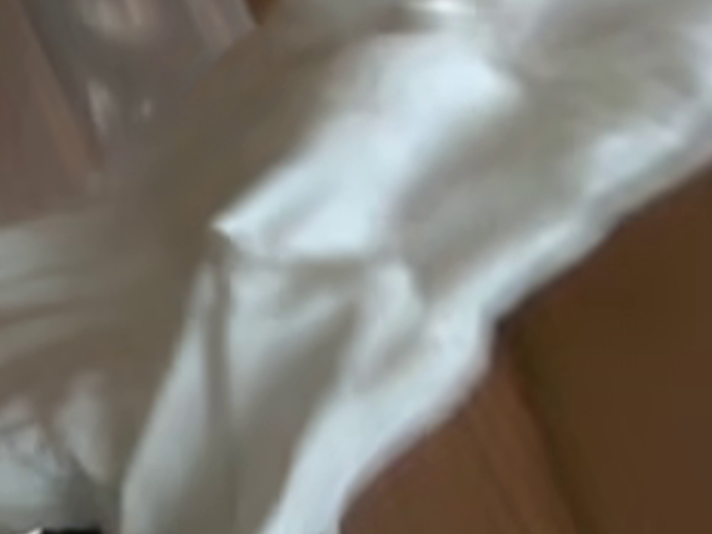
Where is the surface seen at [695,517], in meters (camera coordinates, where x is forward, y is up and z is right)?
(0.463, -0.105, 0.141)

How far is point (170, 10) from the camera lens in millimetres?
388

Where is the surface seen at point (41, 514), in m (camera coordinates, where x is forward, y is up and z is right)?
(0.081, -0.020, -0.026)

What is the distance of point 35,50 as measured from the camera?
0.350m

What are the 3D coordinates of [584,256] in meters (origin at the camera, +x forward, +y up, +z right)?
(0.446, 0.006, 0.094)

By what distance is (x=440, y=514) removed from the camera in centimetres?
45.1

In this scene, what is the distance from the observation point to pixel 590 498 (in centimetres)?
50.4

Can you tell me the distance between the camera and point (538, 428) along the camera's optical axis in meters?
0.495

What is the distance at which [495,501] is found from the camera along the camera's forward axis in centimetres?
47.3

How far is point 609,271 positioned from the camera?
0.438 metres

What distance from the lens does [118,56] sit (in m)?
0.371

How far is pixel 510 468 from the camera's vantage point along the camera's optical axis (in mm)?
481
